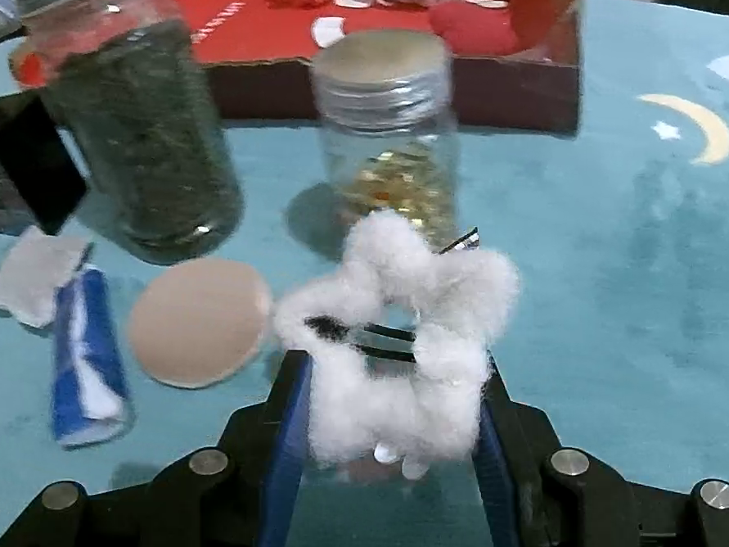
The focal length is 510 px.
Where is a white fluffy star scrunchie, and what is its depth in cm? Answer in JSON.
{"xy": [422, 414], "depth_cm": 9.8}
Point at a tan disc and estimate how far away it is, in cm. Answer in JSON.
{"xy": [195, 326], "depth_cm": 16.2}
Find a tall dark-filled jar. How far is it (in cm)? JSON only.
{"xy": [109, 33], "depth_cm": 13.0}
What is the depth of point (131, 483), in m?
0.129
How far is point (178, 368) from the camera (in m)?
0.154
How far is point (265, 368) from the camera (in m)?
0.157
